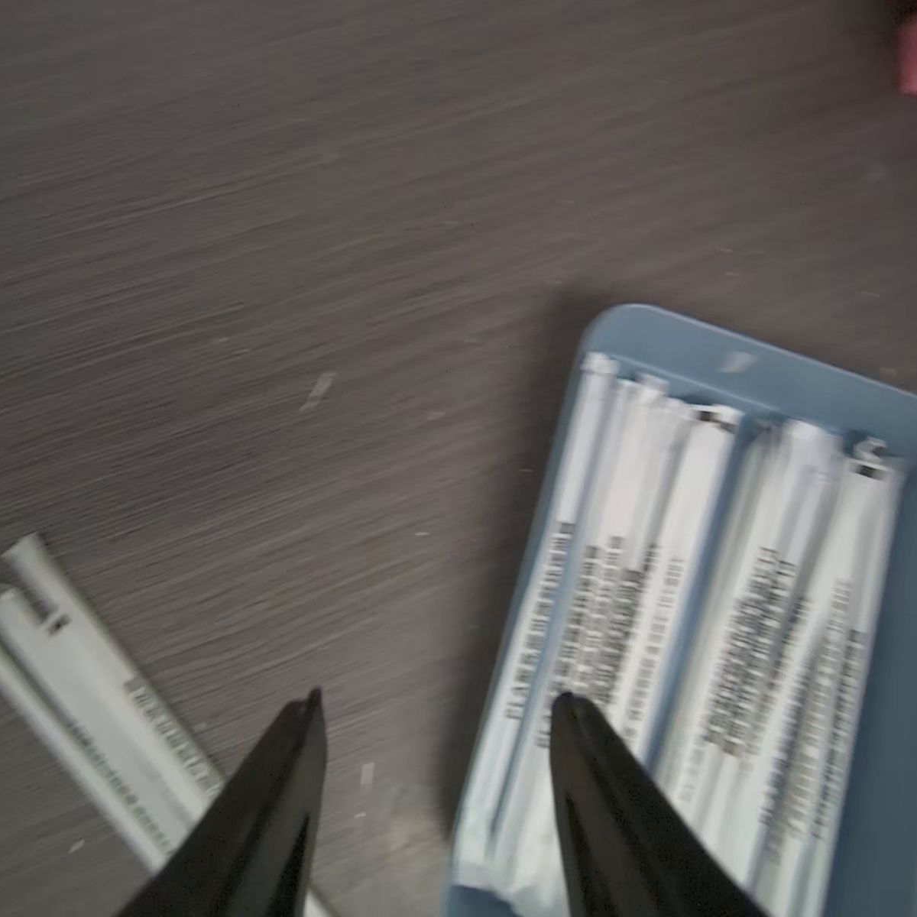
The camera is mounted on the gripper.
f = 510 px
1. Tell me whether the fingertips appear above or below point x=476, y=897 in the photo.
above
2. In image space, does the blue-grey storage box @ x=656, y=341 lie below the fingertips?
no
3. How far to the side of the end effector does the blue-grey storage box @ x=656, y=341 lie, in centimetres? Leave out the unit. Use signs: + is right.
+10.9
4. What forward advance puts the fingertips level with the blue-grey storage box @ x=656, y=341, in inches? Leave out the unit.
6.8
